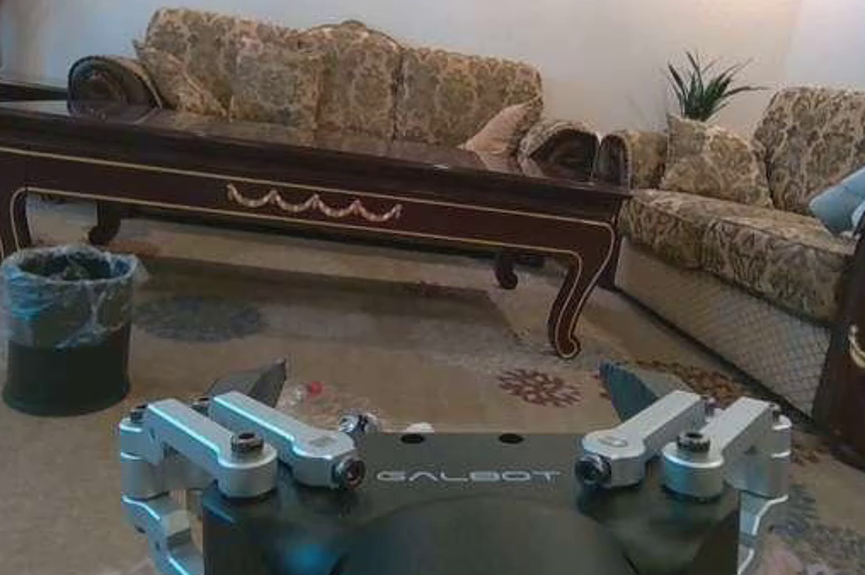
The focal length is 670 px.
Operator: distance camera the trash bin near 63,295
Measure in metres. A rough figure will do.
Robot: 1.18 metres
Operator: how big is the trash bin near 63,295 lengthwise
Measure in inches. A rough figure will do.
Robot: 13 inches
